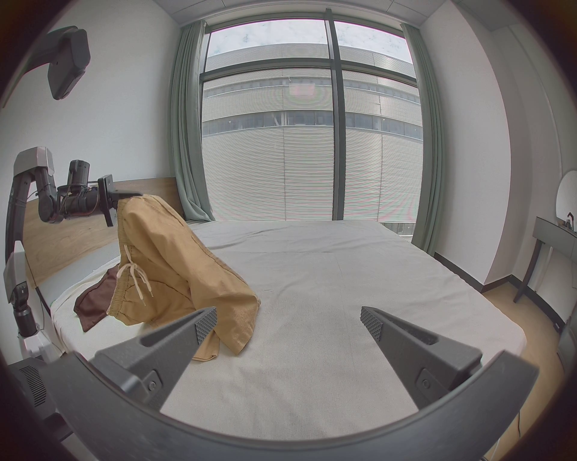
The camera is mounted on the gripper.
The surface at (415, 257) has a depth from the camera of 67.2 cm.
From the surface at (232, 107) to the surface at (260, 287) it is 167.3 cm.
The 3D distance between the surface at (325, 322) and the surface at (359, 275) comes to 28.3 cm.
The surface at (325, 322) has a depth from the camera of 37.6 cm.
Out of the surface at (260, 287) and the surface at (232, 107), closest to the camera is the surface at (260, 287).
